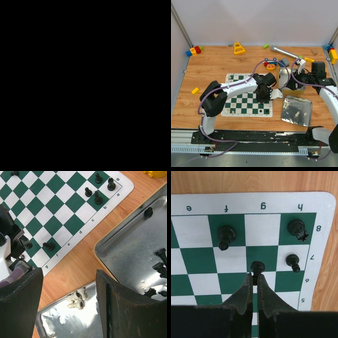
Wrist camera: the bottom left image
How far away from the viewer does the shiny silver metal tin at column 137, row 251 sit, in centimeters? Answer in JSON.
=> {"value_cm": 29.8}
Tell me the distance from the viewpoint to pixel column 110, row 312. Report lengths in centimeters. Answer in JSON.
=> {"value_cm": 8.6}
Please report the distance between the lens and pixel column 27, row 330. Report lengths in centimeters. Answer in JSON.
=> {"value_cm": 10.0}
